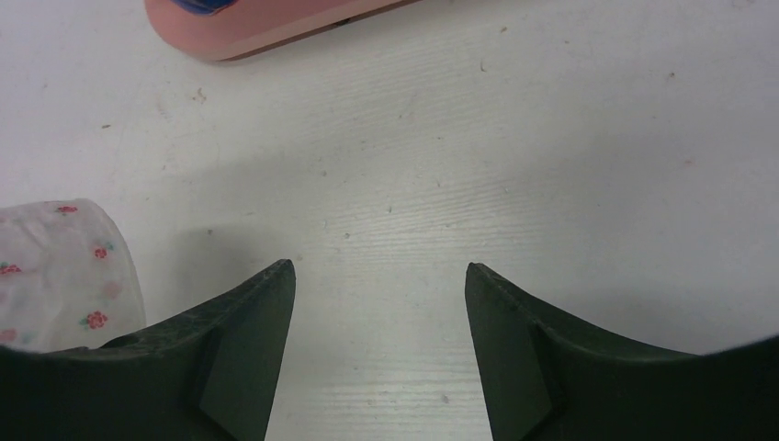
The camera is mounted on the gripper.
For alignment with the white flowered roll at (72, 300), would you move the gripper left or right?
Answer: left
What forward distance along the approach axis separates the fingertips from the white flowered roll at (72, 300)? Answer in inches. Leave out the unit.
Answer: 0.8
